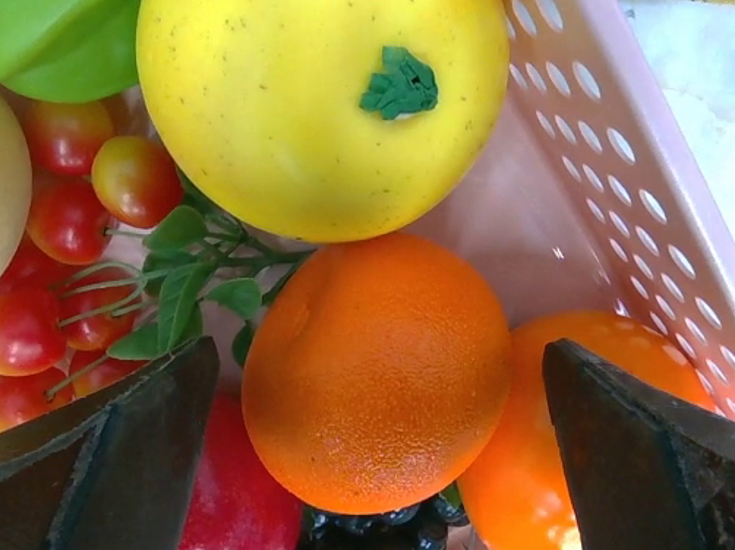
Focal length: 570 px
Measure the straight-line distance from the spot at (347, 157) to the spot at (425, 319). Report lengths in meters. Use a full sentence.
The distance from the spot at (347, 157) to the spot at (425, 319) is 0.042 m.
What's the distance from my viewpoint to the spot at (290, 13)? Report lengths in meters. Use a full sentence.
The spot at (290, 13) has a depth from the camera of 0.097 m.
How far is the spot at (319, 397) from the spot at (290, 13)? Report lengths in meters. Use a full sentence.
The actual distance between the spot at (319, 397) and the spot at (290, 13) is close to 0.078 m.
